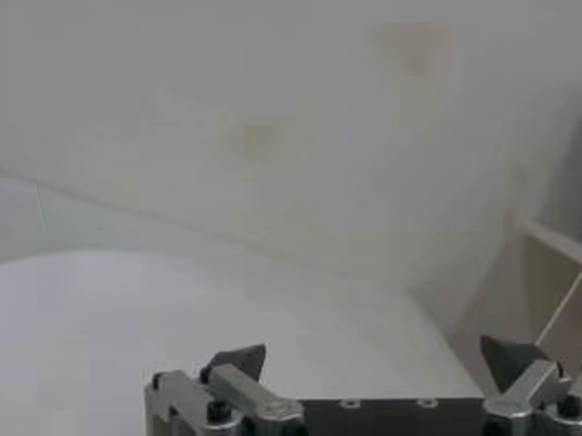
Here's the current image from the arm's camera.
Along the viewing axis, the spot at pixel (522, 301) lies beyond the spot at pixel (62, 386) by forty-five centimetres.
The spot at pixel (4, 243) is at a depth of fifty centimetres.
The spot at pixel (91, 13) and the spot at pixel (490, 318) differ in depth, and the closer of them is the spot at pixel (91, 13).
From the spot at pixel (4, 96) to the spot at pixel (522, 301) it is seventy-four centimetres.
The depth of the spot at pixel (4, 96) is sixty-seven centimetres.
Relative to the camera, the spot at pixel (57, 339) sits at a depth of thirty-seven centimetres.
